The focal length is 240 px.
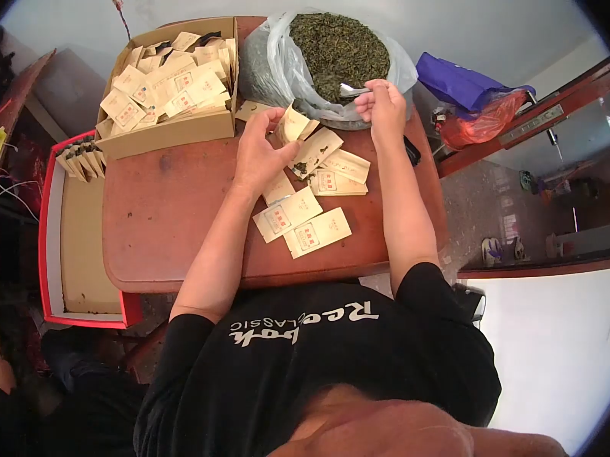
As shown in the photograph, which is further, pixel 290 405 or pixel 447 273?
pixel 447 273

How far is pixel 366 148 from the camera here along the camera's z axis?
45.6 centimetres

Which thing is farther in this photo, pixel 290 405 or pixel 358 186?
pixel 358 186

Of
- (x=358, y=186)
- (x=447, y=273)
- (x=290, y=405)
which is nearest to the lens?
(x=290, y=405)

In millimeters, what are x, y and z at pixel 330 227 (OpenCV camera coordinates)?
(44, -1, 405)

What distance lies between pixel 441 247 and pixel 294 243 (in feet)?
1.181

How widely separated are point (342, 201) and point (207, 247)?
249 mm

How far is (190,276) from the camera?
1.015ft

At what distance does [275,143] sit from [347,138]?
0.165 meters

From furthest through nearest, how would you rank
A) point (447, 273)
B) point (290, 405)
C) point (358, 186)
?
1. point (447, 273)
2. point (358, 186)
3. point (290, 405)

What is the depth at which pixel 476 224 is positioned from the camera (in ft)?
5.112

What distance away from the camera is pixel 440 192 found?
1.671ft

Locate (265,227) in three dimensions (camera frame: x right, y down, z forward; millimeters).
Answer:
(-67, -2, 396)

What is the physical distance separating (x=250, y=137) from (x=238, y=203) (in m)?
0.096

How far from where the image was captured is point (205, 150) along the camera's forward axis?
38.8 cm

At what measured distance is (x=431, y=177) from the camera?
501 mm

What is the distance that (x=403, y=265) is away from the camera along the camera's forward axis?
360 mm

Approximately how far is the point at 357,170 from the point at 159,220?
0.373 meters

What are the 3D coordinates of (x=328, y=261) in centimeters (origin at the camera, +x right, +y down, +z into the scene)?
(4.3, 6.0, 41.6)

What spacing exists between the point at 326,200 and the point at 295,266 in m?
0.132

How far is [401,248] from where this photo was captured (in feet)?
1.201

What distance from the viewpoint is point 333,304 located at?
11.19 inches
